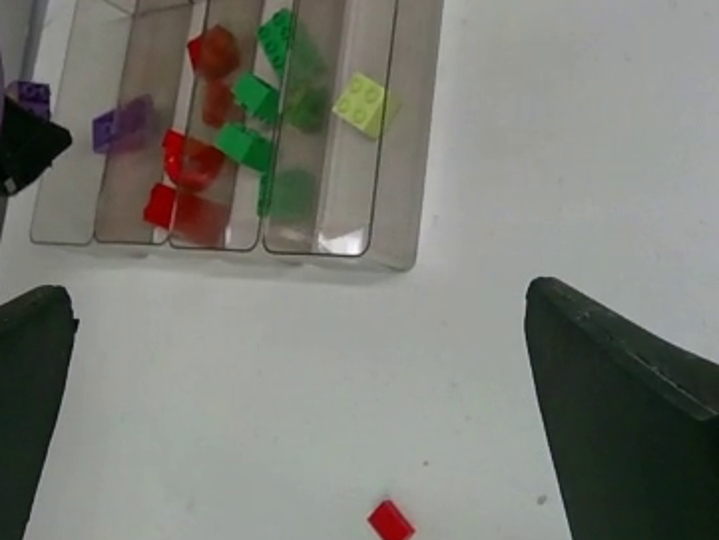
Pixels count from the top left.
[request] Not the pixel distance, the real one: how far is point x=614, y=164 from point x=475, y=437?
[reply] 174 mm.
[request] Check if point x=700, y=176 is closer to camera than point x=190, y=44. True or false?
[reply] True.
[request] is point x=114, y=36 nearer to camera compared to point x=475, y=437
True or false?
[reply] False.
[request] Need depth of point x=457, y=457 from the camera.
[reply] 467 mm.
[request] I'd like to know the distance between point x=190, y=44 and point x=700, y=176.
[reply] 387 mm.
